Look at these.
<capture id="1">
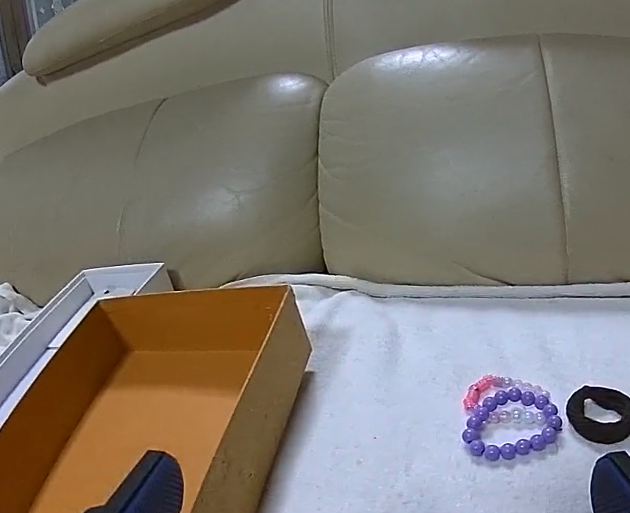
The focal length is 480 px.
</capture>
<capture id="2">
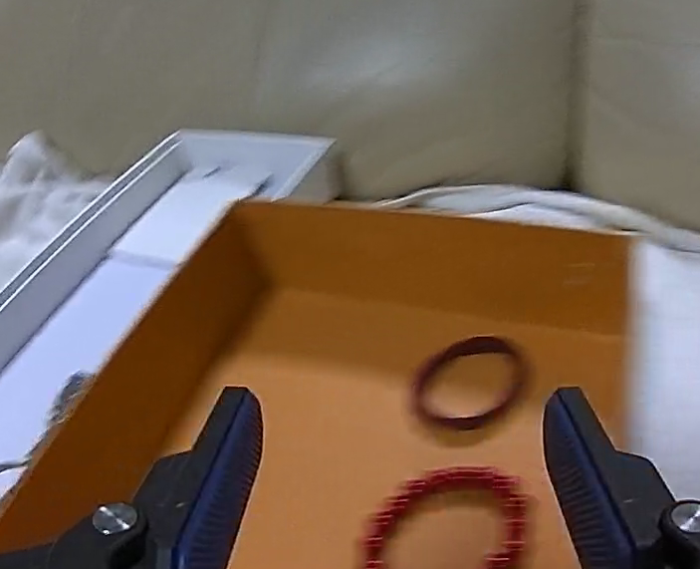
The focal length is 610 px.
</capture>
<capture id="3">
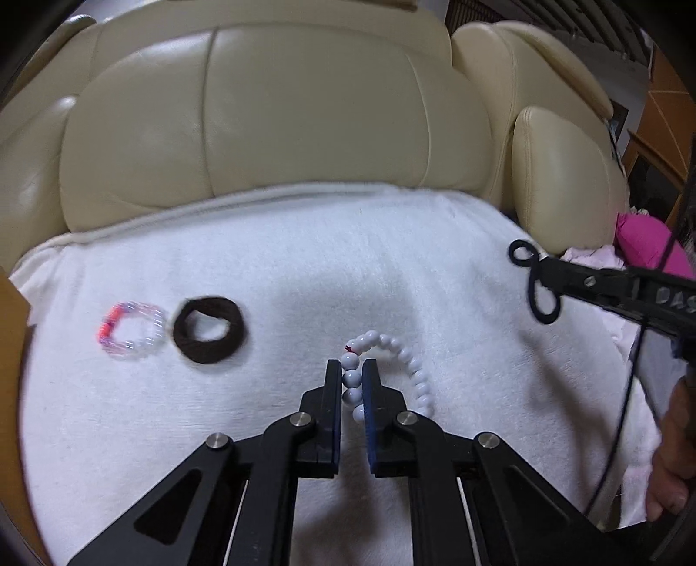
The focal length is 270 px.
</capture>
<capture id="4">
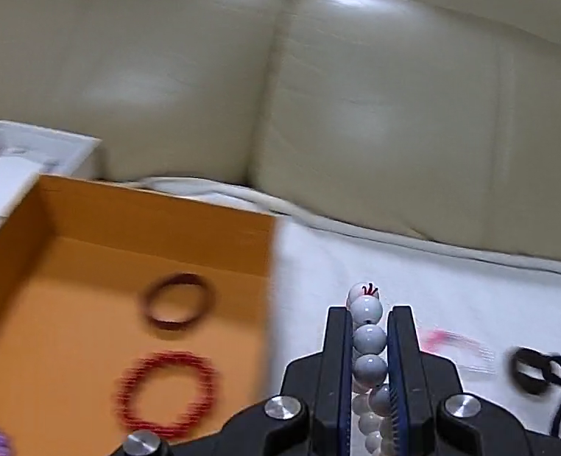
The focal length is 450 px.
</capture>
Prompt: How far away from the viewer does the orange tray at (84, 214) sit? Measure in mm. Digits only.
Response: 336

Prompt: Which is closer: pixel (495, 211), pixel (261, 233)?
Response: pixel (261, 233)

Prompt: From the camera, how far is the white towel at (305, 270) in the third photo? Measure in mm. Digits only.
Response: 192

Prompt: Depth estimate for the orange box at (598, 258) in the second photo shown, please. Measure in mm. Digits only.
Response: 247

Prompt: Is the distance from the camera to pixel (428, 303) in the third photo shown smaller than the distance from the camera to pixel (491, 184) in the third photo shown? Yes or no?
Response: yes

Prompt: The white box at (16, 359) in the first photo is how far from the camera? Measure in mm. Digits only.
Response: 442

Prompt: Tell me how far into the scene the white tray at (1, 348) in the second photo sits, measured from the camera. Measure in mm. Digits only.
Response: 328

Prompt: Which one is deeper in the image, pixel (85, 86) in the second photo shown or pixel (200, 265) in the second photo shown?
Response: pixel (85, 86) in the second photo shown

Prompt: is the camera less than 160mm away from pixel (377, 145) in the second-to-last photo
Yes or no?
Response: no

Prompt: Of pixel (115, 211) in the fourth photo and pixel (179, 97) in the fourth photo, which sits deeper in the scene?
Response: pixel (179, 97) in the fourth photo

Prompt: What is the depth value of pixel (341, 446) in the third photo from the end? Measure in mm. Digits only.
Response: 259

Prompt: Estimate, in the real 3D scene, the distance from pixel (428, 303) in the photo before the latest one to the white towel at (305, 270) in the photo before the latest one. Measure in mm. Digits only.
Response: 93

